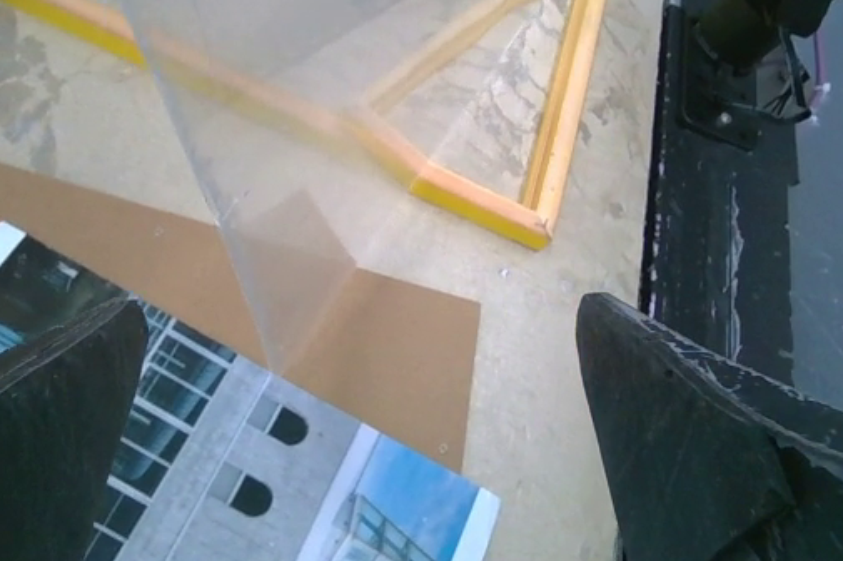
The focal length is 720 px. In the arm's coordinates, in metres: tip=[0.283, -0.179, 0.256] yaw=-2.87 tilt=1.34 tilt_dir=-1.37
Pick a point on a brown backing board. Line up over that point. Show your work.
Brown backing board: pixel (384, 363)
Going straight down, the gripper lands at: (238, 466)
Error right in the image ≈ 0.075 m
Error up in the image ≈ 0.058 m
Image right, in the arm's axes = (cos(yaw), sin(yaw)) = (cos(-2.87), sin(-2.87)) = (-0.963, -0.268)
Image up, in the arm's axes = (-sin(yaw), cos(yaw)) = (0.268, -0.963)
Move = error right * image right + error up * image up = 0.075 * (-0.963, -0.268) + 0.058 * (0.268, -0.963) = (-0.057, -0.076) m
Target = tip + move = (0.283, -0.179) + (-0.057, -0.076) = (0.226, -0.255) m
Distance to move = sqrt((-0.057)^2 + (-0.076)^2) = 0.095 m
Lined up to begin with (within 0.02 m)? 0.095 >= 0.02, so no
